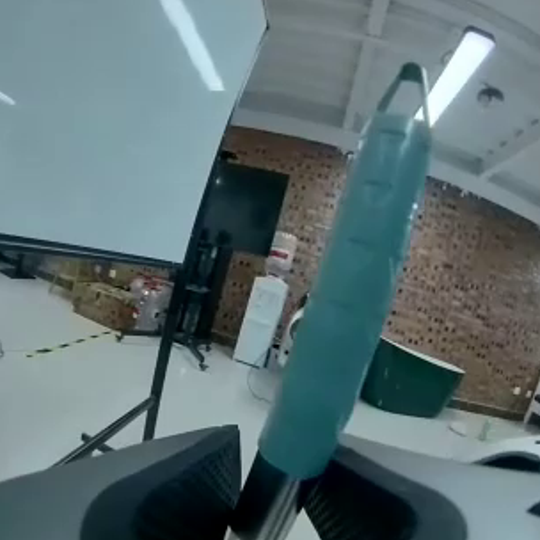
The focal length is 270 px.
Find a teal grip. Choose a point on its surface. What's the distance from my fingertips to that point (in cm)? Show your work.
Where the fingertips would meet: at (289, 421), depth ≈ 11.0 cm
Teal grip: at (352, 292), depth ≈ 7.0 cm
Forward = object depth - fingertip depth = 7.0 - 11.0 = -4.0 cm
Right of the fingertips ≈ 1.4 cm
Down from the fingertips ≈ -5.5 cm
Distance = sqrt(forward^2 + right^2 + down^2) = sqrt((-4.0)^2 + 1.4^2 + (-5.5)^2) = 6.9 cm
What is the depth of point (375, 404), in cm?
231.1
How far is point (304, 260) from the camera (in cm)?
281.5
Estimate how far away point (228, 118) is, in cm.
70.6
